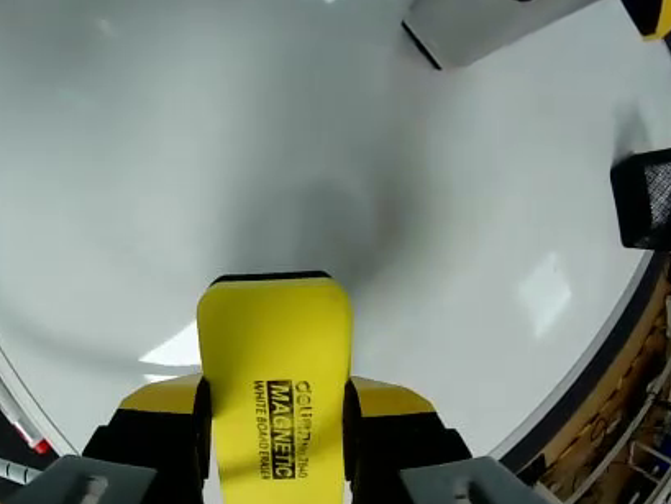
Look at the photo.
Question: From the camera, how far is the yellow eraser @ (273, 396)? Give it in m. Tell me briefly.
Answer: Along the camera's viewing axis, the yellow eraser @ (273, 396) is 0.095 metres out.

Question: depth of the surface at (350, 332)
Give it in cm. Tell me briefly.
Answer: The surface at (350, 332) is at a depth of 10.0 centimetres.

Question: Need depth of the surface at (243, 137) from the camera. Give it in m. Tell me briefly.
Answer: Relative to the camera, the surface at (243, 137) sits at a depth of 0.160 metres.

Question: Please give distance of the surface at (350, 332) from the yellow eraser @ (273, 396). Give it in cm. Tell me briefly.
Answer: The surface at (350, 332) and the yellow eraser @ (273, 396) are 3.0 centimetres apart.

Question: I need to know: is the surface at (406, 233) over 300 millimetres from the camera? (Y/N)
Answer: N

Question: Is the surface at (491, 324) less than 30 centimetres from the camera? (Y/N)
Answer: Y

